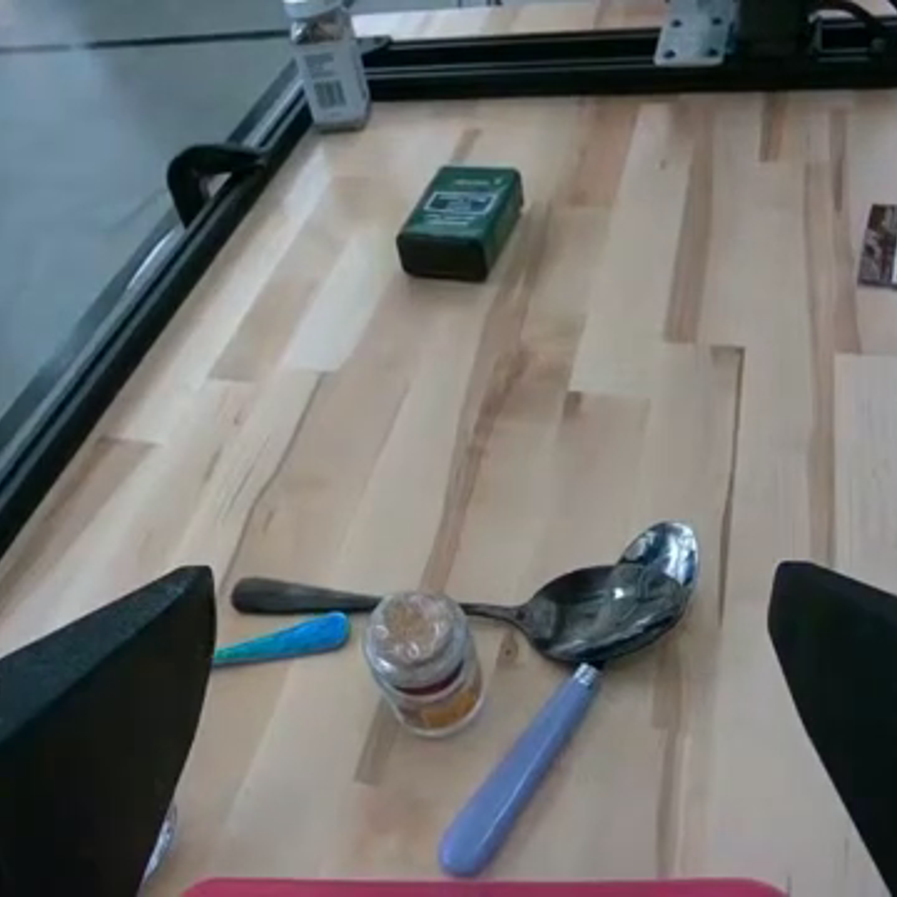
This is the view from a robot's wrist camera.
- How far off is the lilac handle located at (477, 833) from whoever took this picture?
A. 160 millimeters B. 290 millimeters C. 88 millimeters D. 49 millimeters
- B
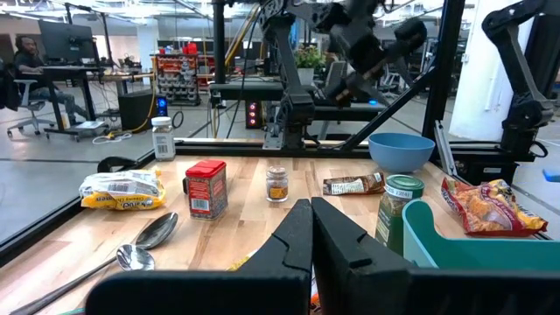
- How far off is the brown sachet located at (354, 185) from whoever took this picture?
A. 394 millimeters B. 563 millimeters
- B
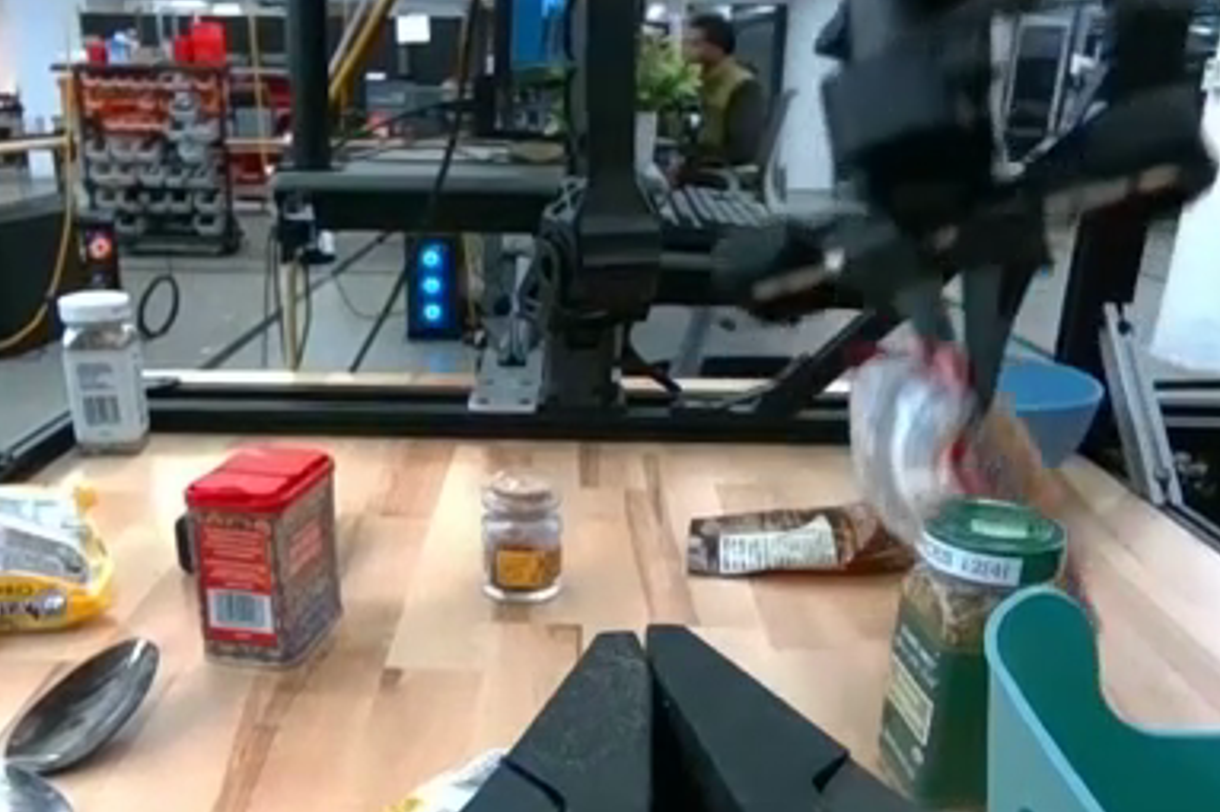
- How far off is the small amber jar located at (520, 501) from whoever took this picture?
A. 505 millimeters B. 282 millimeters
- A
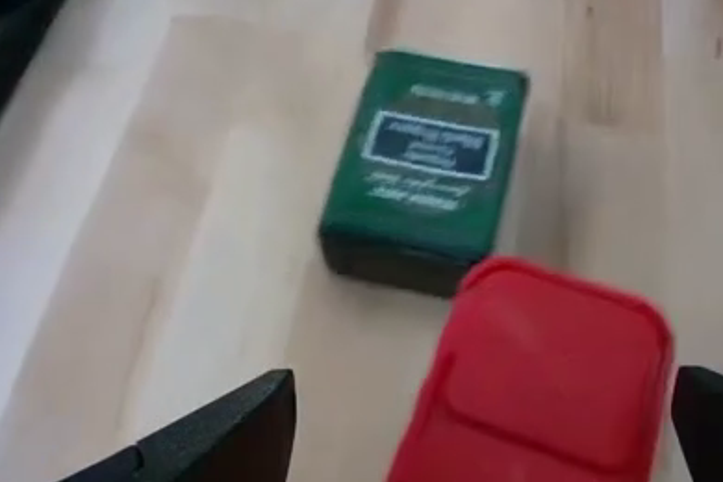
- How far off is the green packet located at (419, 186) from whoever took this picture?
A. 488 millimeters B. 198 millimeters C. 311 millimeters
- B
